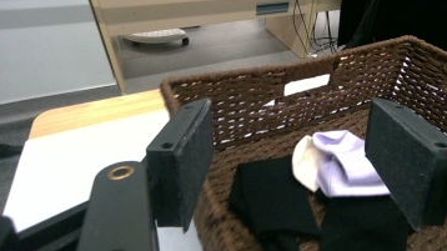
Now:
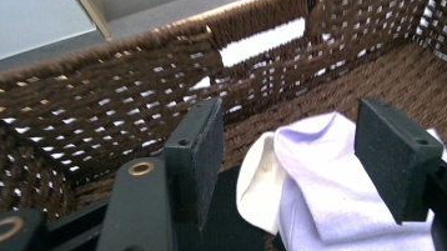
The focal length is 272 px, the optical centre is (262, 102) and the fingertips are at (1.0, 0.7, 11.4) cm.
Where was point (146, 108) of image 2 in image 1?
[239, 112]
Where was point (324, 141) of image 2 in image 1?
[341, 144]
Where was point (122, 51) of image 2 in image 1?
[242, 75]
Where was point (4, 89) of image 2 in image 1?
[187, 84]
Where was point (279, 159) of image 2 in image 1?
[318, 146]
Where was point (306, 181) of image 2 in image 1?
[339, 154]
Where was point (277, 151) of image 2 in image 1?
[316, 144]
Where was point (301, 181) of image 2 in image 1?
[337, 154]
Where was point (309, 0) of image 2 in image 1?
[334, 64]
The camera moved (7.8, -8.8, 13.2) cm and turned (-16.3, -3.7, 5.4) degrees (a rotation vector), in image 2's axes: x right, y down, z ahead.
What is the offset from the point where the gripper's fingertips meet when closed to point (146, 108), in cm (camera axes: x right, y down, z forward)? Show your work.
Match in image 1: (239, 112)
Lens distortion: small
With the camera's turn undone = (239, 112) rotated by (16.3, 3.7, -5.4) degrees = (254, 35)
Shift in x = 254 - 146 = 108 px
Pixels from centre = 254 - 262 = -8 px
Depth = (focal length * move right - pixels from centre * move ahead) / shift = (272 * 7.8 - (-8) * 13.2) / 108 = (2121.6 - (-105.6)) / 108 = 2227.2 / 108 = 20.6 cm
Right of the camera = (x - centre x) * depth / focal length = (146 - 262) * 20.6 / 272 = -8.8 cm
Down from the camera = (y - centre y) * depth / focal length = (108 - 102) * 20.6 / 272 = 0.5 cm
From the fingertips = (right, down, depth) - fingertips = (-8.8, 0.5, 20.6) - (1.0, 0.7, 11.4) = (-9.8, -0.2, 9.2) cm
Would the fingertips close on that exact spot? no
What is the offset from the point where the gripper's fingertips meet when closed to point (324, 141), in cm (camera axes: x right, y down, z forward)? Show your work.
Match in image 1: (341, 144)
Lens distortion: small
With the camera's turn undone = (341, 144) rotated by (16.3, 3.7, -5.4) degrees = (361, 58)
Shift in y = 58 - 141 = -83 px
Pixels from centre = 58 - 102 = -44 px
Depth = (focal length * move down - pixels from centre * move ahead) / shift = (272 * (-8.8) - (-44) * 13.2) / (-83) = (-2393.6 - (-580.8)) / (-83) = -1812.8 / (-83) = 21.8 cm
Right of the camera = (x - centre x) * depth / focal length = (324 - 262) * 21.8 / 272 = 5.0 cm
Down from the camera = (y - centre y) * depth / focal length = (141 - 102) * 21.8 / 272 = 3.1 cm
From the fingertips = (right, down, depth) - fingertips = (5.0, 3.1, 21.8) - (1.0, 0.7, 11.4) = (4.0, 2.4, 10.4) cm
Would the fingertips close on that exact spot? no
